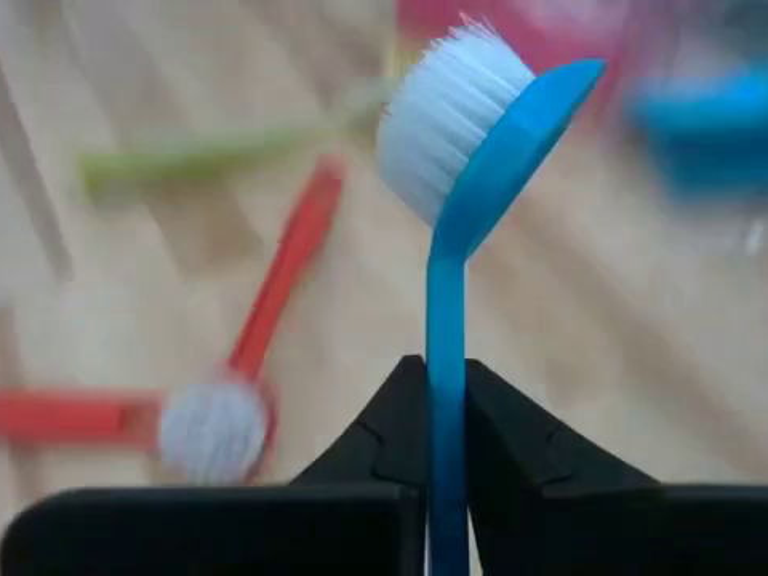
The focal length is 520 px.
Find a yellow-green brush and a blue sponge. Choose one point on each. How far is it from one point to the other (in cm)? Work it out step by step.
Yellow-green brush: at (202, 159), depth ≈ 32.3 cm
Blue sponge: at (760, 136), depth ≈ 35.5 cm
Gap across the image ≈ 37.2 cm
Depth gap = 35.5 - 32.3 = 3.2 cm
Total distance = √(gap across the image² + depth gap²) = √(37.2² + 3.2²) = 37.3 cm
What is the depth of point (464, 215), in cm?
9.3
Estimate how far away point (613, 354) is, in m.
0.283
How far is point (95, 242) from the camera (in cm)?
28.0
